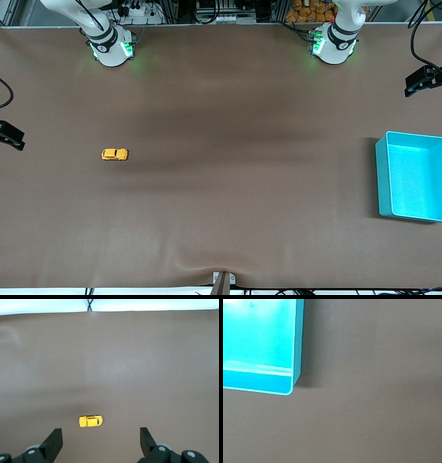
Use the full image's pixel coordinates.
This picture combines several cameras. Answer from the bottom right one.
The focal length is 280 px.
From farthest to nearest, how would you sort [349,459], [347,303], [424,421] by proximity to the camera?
[349,459]
[424,421]
[347,303]

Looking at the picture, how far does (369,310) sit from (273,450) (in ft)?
1.308

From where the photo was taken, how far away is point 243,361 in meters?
0.652

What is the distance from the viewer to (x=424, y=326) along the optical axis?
0.582 metres

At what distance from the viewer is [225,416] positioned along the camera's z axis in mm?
688

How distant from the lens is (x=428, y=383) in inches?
24.00

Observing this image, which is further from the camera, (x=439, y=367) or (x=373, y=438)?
(x=373, y=438)

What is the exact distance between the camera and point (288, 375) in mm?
646

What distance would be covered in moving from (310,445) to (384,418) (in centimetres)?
18.8

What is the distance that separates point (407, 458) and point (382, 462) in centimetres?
5.9

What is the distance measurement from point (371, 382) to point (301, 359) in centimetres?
16.4

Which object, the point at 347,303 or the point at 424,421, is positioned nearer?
the point at 347,303

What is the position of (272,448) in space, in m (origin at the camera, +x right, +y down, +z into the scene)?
(-0.144, 0.164, 0.694)

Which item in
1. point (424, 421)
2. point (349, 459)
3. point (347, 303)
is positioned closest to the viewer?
point (347, 303)

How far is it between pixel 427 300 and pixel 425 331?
6.3 centimetres

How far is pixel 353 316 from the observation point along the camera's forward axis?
59.6 centimetres

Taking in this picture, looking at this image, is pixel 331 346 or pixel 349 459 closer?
pixel 331 346

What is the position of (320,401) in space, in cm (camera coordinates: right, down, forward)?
(-2.5, 4.6, 65.0)

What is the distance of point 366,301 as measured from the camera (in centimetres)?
58.5

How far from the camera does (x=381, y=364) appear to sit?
61.3cm

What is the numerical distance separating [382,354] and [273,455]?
360mm

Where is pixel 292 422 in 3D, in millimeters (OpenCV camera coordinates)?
(-92, 98, 672)

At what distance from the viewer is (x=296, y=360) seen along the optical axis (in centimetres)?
58.6
